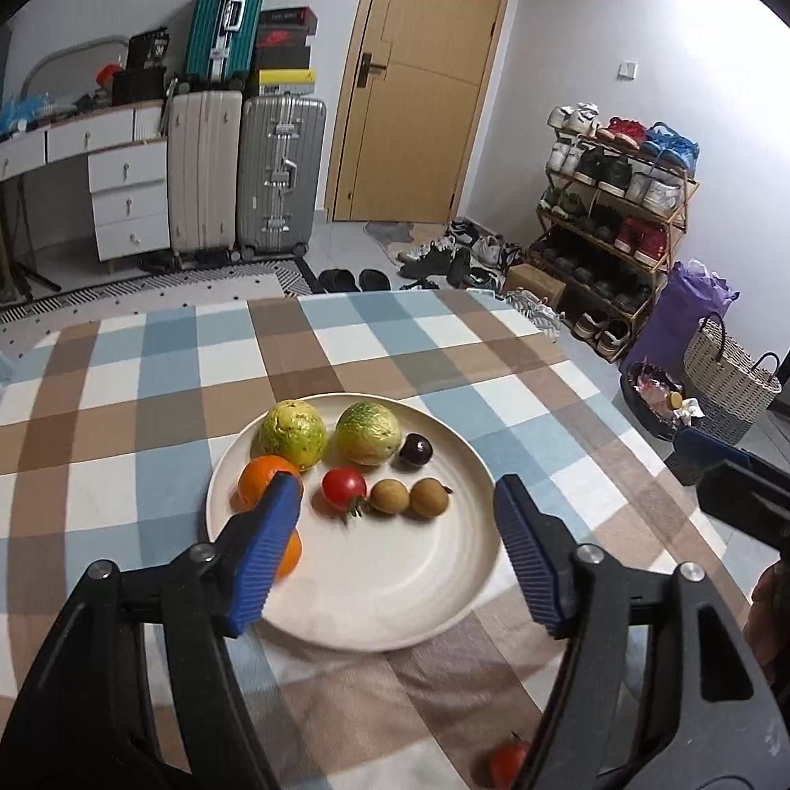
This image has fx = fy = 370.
- Is the red tomato at pixel (343, 486) wider than 3 inches across?
A: No
B: Yes
- A
- Is the white plate at pixel (406, 607) down or up from the dark plum as it appears in the image?
A: up
B: down
- B
- How should the dark plum at pixel (415, 450) be displaced, using the camera's left/right, up/down and forward/back directions, so that it sits where the red tomato at pixel (343, 486) is?
A: left: 2.1 inches, down: 0.7 inches, back: 1.7 inches
B: right: 2.1 inches, down: 0.7 inches, back: 1.7 inches
- A
